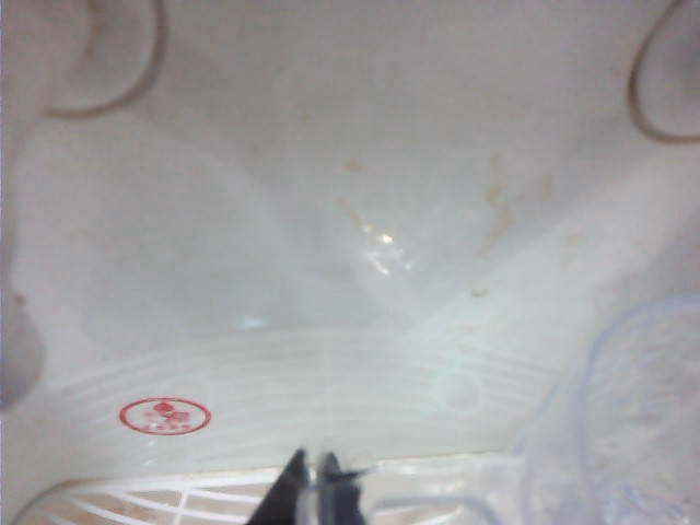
direct distance the spot at (x=89, y=455)–the spot at (x=664, y=261) (cm) = 18
distance from camera to the spot at (x=540, y=444) (cm) = 19
the spot at (x=236, y=261) z distance from camera (cm) = 10
range to the spot at (x=382, y=28) (cm) = 7
the spot at (x=89, y=455) farther than the spot at (x=399, y=284) by (cm) = 6
closest to lens, the spot at (x=664, y=261) or the spot at (x=275, y=38) = spot at (x=275, y=38)
